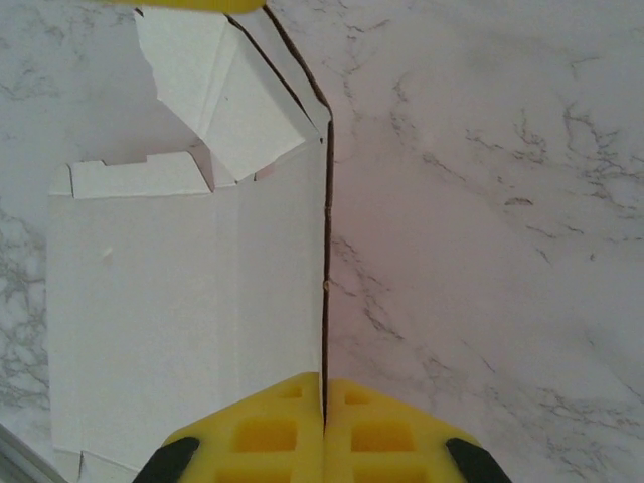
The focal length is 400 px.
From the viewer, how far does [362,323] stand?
249 millimetres

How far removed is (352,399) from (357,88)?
0.759 ft

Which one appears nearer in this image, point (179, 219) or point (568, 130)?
point (568, 130)

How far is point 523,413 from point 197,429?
212 millimetres

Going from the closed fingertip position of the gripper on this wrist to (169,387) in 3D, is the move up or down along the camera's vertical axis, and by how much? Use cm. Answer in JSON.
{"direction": "down", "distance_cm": 6.3}

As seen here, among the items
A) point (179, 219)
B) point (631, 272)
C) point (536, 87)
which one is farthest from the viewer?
point (179, 219)

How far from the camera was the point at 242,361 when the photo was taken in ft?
0.847

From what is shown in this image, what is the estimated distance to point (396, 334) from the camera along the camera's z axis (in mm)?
243

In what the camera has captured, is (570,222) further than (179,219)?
No

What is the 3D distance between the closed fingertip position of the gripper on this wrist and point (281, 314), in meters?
0.155

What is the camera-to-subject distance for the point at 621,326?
0.691ft

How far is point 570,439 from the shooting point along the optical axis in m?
0.212

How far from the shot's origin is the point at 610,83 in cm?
22.4

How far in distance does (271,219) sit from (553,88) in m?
0.186

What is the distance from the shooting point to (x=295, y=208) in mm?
239

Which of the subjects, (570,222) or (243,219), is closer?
(570,222)

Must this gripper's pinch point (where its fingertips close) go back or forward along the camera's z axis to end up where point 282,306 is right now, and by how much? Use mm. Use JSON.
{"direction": "forward", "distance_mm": 153}

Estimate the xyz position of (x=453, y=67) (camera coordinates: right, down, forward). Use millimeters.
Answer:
(83, -112, 249)

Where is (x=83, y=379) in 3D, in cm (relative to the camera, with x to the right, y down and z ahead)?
(-17.9, 10.1, 29.4)

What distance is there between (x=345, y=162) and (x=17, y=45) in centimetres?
33.8

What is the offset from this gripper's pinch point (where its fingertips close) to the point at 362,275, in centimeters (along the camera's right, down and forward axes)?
(2.5, -1.7, 15.9)

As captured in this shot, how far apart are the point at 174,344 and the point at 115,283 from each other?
0.212ft

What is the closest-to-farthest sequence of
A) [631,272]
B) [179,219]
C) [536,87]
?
[631,272] → [536,87] → [179,219]

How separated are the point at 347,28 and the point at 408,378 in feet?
0.773

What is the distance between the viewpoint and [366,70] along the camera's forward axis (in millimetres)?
266

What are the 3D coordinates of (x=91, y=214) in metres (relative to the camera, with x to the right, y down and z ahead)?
(-0.169, -0.022, 0.288)

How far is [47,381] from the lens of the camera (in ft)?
1.030
